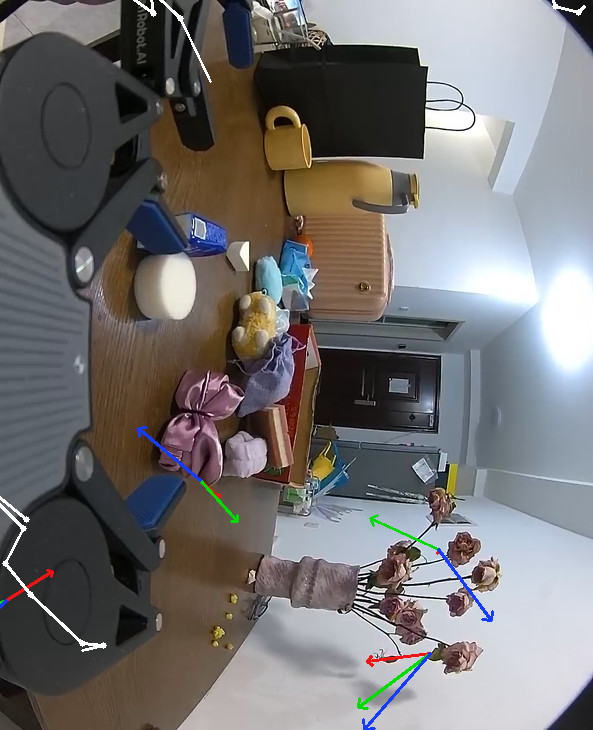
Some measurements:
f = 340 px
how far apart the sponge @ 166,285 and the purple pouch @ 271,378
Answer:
approximately 0.249 metres
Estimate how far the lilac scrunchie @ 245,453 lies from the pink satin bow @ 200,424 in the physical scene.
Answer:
approximately 0.154 metres
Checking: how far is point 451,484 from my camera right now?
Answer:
approximately 2.927 metres
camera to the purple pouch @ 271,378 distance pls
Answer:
approximately 0.480 metres
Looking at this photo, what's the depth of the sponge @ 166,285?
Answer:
approximately 0.262 metres
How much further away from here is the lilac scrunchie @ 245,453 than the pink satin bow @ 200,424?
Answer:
approximately 0.135 metres
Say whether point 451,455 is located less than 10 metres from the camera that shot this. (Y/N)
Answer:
Y
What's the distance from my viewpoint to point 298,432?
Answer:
approximately 0.851 metres
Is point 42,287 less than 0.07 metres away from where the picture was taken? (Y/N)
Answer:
Y
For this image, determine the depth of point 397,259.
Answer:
approximately 2.924 metres
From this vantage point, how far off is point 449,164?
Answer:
approximately 2.958 metres
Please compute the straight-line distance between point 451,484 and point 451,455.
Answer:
approximately 1.634 metres
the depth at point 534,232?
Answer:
approximately 2.405 metres
